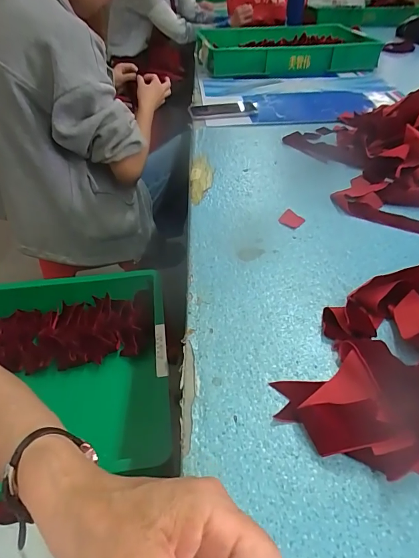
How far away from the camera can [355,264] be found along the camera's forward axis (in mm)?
477

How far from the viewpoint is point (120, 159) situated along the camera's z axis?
76.4cm

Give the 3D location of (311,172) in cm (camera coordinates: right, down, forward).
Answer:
(18.3, -19.0, 68.1)

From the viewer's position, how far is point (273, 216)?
575 millimetres

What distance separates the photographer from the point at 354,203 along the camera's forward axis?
0.581 metres

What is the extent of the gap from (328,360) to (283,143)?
1.799 ft

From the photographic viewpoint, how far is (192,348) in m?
0.378

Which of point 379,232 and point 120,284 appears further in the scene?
point 120,284

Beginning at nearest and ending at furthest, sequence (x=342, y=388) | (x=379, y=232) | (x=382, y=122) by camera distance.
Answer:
(x=342, y=388)
(x=379, y=232)
(x=382, y=122)

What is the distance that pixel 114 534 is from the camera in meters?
0.165

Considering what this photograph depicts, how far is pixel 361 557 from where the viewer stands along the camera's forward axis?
247mm

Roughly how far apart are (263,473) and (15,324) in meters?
0.593

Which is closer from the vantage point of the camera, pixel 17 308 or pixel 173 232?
pixel 17 308

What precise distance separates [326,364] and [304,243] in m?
0.201

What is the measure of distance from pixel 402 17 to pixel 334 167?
1.690 m

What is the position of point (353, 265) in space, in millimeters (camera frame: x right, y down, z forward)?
(180, -17, 476)

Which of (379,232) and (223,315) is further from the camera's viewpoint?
(379,232)

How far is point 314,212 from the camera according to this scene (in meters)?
0.572

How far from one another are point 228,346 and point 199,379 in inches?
1.87

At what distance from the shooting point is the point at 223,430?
313mm

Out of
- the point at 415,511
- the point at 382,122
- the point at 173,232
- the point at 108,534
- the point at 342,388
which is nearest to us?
the point at 108,534

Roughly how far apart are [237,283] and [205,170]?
0.986ft

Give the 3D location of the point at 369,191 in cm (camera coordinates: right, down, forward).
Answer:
(25.3, -13.9, 60.1)
